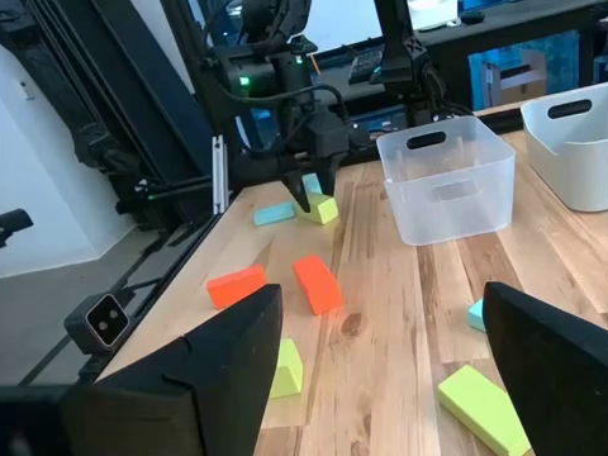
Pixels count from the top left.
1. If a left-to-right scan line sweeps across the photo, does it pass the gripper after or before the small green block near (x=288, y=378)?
after
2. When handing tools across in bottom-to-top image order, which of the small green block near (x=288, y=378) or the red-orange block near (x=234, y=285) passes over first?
the small green block
